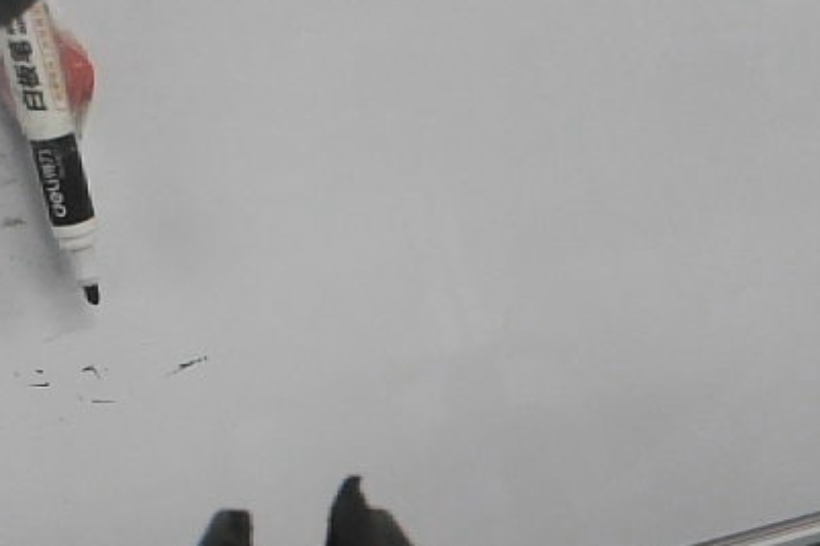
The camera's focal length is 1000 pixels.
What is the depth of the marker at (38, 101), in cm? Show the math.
Real size: about 1.8 cm
Edges: (12, 109), (69, 92)
Size in the image = sqrt((69 - 12)^2 + (109 - 92)^2) = 59 px
Distance from the camera = focal length * real size / size in the image = 1000 * 1.8 / 59 = 30.5 cm
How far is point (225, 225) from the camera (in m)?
0.358
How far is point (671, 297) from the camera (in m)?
0.410
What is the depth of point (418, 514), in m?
0.427
